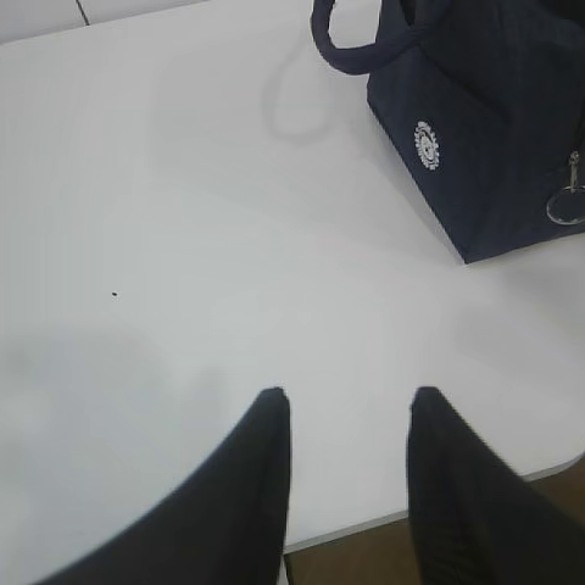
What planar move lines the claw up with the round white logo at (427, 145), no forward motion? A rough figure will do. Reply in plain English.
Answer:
In the wrist camera view, aligning the jaws with the round white logo at (427, 145) takes a move of 6 centimetres to the right and 0 centimetres up.
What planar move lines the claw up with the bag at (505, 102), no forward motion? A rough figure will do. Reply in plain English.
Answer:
In the wrist camera view, aligning the jaws with the bag at (505, 102) takes a move of 9 centimetres to the right and 4 centimetres up.
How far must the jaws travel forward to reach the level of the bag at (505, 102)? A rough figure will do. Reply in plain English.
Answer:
The axial distance from the jaws to the bag at (505, 102) is 25 centimetres.
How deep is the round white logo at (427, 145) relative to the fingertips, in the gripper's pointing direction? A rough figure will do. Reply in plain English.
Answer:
Projected onto the approach axis, the distance from the fingertips to the round white logo at (427, 145) comes to 33 centimetres.
